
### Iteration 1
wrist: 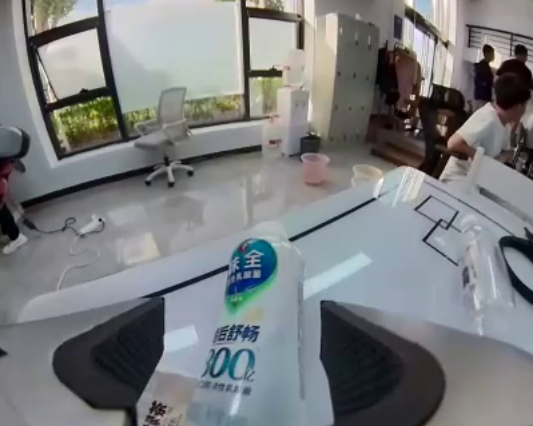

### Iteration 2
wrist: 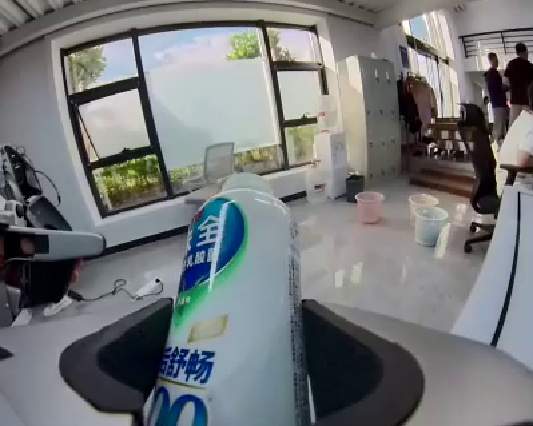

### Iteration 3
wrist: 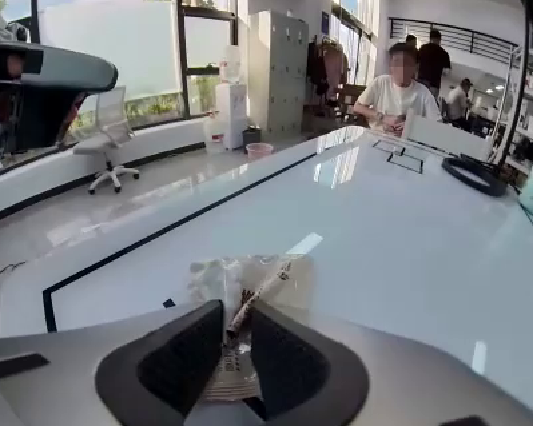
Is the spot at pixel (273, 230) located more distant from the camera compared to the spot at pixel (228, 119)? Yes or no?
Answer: no
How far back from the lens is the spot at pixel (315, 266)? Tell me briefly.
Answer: 0.16 metres or so.
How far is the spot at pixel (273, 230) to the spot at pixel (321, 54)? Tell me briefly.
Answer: About 4.23 metres, straight-line.
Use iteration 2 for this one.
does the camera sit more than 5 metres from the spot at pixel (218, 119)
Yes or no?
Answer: no
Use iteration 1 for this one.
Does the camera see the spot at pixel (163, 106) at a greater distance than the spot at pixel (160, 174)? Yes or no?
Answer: no
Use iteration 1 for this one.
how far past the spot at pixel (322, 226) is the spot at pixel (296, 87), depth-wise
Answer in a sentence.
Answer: That's about 1.89 metres.
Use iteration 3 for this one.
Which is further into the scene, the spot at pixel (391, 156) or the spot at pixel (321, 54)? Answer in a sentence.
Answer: The spot at pixel (321, 54) is further.
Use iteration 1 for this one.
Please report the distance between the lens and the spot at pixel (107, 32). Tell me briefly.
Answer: About 1.32 metres from the camera.
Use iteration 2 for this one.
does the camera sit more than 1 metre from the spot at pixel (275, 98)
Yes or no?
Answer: yes
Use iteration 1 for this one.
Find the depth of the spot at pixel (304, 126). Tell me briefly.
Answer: 2.48 metres.
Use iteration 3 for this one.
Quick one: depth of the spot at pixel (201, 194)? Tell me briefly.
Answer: 0.23 metres or so.
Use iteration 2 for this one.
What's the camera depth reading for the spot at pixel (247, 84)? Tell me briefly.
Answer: 2.40 metres or so.
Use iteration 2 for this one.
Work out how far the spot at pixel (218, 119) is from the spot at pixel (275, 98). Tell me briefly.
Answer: Best guess: 0.87 metres.
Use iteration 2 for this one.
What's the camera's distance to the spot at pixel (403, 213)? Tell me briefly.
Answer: 2.01 metres or so.
